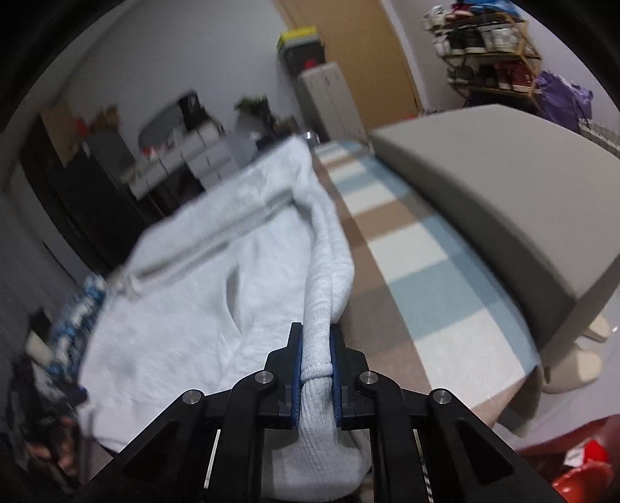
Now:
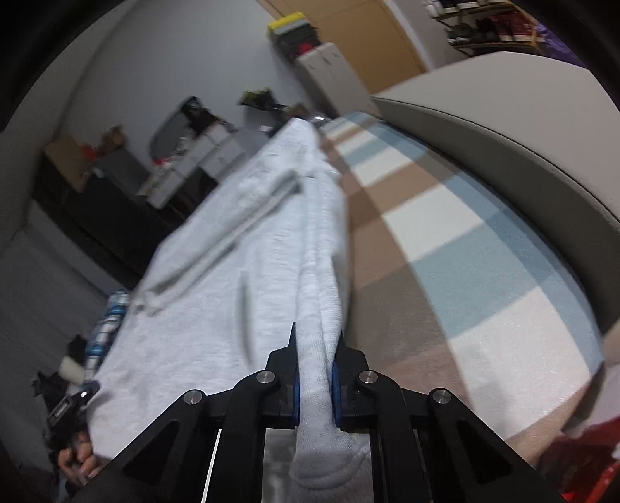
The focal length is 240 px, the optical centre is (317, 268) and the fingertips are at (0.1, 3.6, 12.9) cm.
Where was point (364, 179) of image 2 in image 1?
[352, 208]
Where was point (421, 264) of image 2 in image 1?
[395, 284]
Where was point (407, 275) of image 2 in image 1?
[383, 291]
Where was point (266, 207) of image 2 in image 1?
[260, 214]
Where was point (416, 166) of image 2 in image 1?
[399, 203]
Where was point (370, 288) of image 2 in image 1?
[353, 298]
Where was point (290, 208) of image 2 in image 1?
[284, 219]
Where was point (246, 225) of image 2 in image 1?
[239, 227]
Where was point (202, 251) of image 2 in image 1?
[192, 245]
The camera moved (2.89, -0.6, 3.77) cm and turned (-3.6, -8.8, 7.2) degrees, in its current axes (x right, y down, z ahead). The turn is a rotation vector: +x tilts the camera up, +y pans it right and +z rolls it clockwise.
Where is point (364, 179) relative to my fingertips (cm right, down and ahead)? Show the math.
Same point in image 1: (352, 208)
Lens distortion: too large to triangulate
Depth by eye ≈ 26.3 cm
Right of the camera ≈ 5.5 cm
Down from the camera ≈ -10.4 cm
Offset = (right, down, depth) - fingertips = (5.5, -10.4, 26.3) - (0.1, 3.6, 12.9) = (5.4, -14.0, 13.4) cm
Between the fingers? no
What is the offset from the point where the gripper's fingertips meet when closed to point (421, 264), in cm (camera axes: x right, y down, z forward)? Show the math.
Same point in image 1: (395, 284)
Lens distortion: too large to triangulate
Depth by eye ≈ 15.5 cm
Right of the camera ≈ 7.2 cm
Down from the camera ≈ -0.3 cm
Offset = (right, down, depth) - fingertips = (7.2, -0.3, 15.5) - (0.1, 3.6, 12.9) = (7.1, -3.9, 2.6) cm
Between the fingers? no
